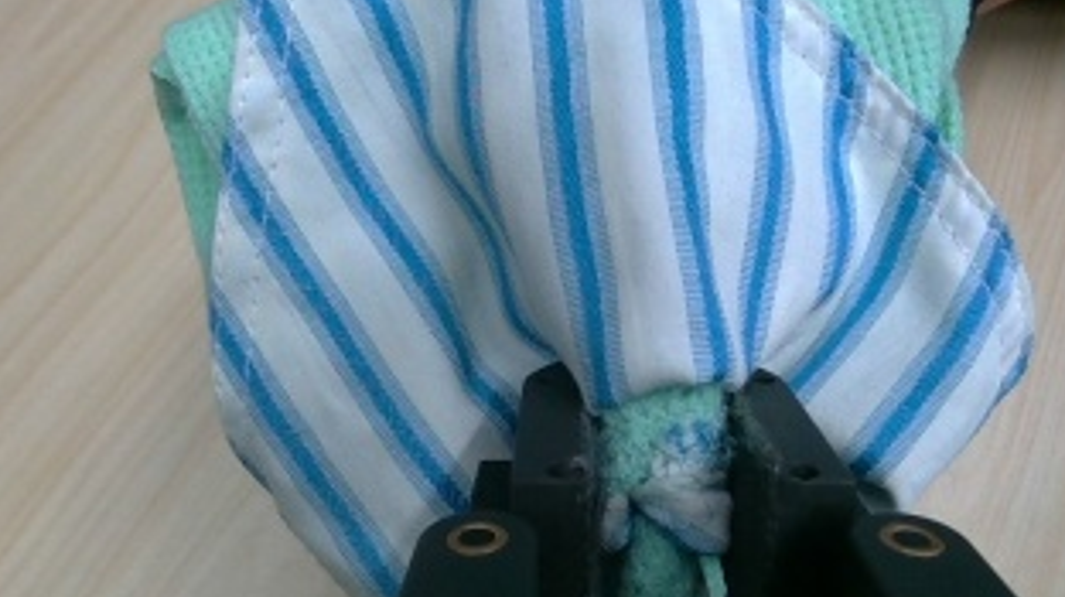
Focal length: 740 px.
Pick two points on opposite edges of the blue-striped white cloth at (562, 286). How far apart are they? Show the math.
Real size ≈ 10.7 cm
Opposite edges: (209, 286), (1029, 286)
Size in the image = 1029 − 209 = 820 px
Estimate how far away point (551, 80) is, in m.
0.084
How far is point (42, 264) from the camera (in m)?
0.237
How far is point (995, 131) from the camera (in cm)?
28.6
